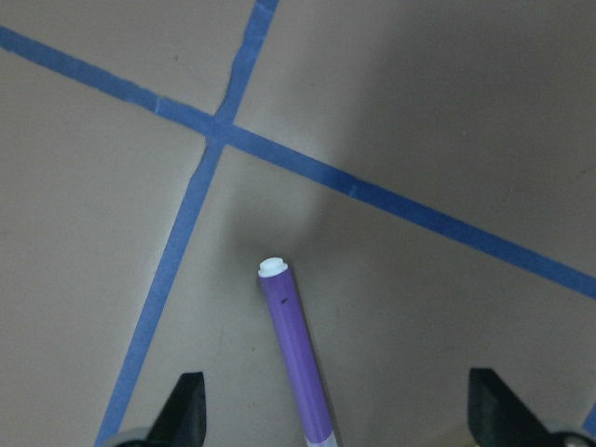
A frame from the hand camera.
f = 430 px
The spot at x=427, y=17 lies at roughly 19.7cm from the camera.
The range from the camera to the spot at x=224, y=37 is 20.1cm.
The picture puts the spot at x=185, y=123 at a depth of 20.9cm.
The distance between the lens and the spot at x=355, y=81 is 20.3cm.
The Euclidean distance from the spot at x=562, y=19 to the spot at x=185, y=123 measures 18.1cm.
Measured in 3D, the distance from the spot at x=5, y=426 to the spot at x=355, y=81 is 26.6cm.
The picture puts the spot at x=5, y=426 at a depth of 24.1cm.
Straight-line distance, the spot at x=520, y=308 to the spot at x=224, y=37: 19.8cm.
